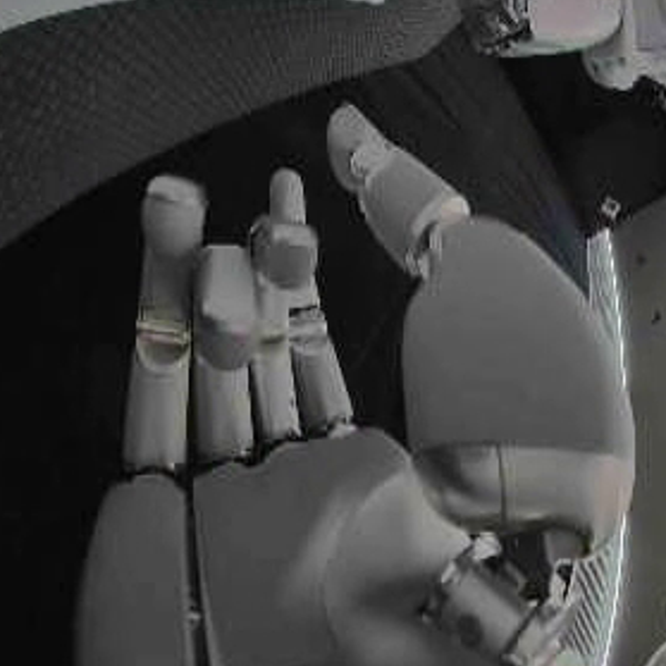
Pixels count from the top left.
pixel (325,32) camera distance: 275 millimetres
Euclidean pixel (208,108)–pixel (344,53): 216 millimetres
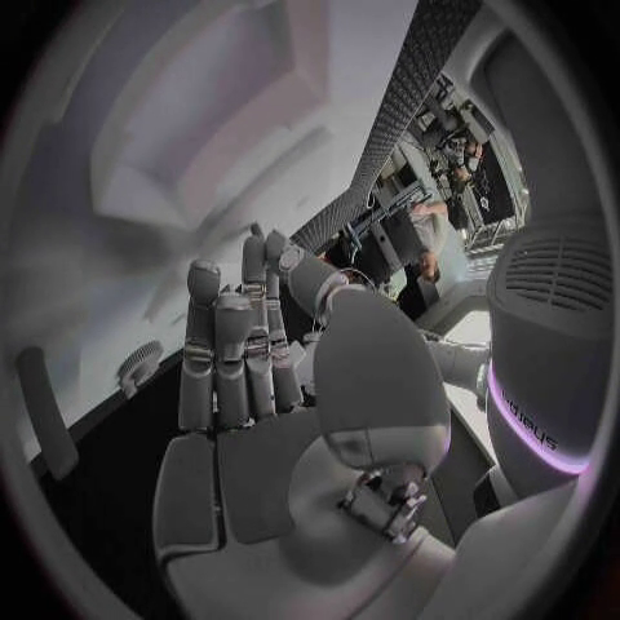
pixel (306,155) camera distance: 97 millimetres
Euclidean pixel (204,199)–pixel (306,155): 68 millimetres
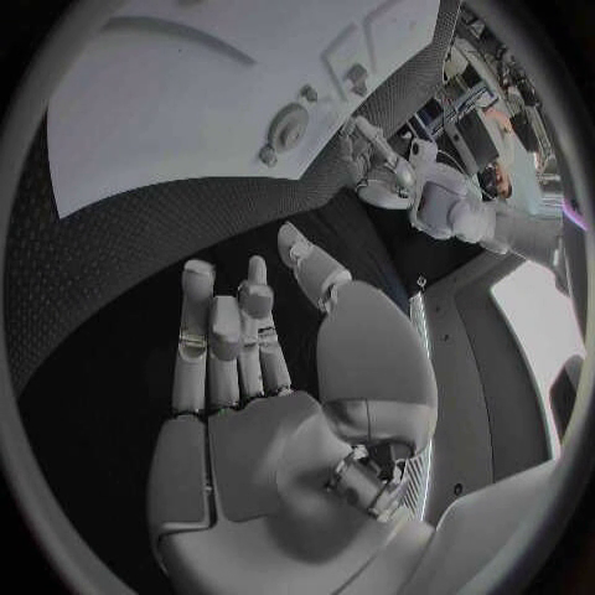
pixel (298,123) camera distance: 171 millimetres
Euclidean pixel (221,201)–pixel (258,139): 96 millimetres
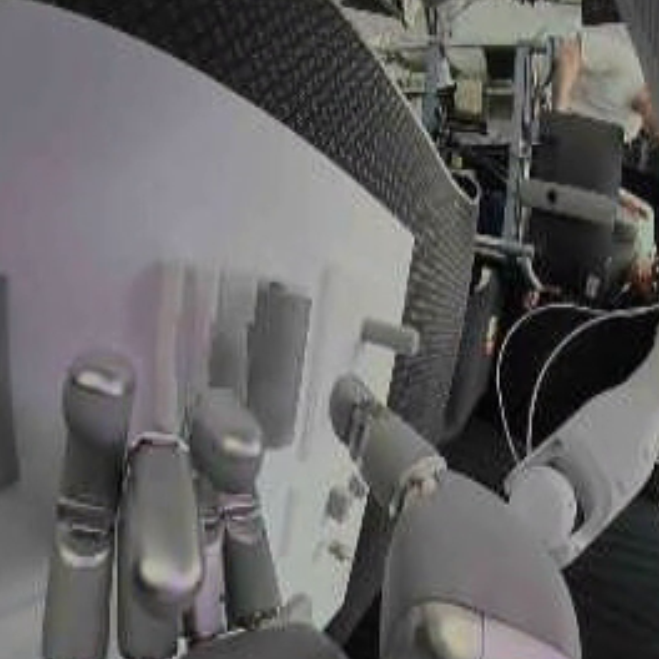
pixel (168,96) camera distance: 109 millimetres
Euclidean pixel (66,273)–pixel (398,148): 273 millimetres
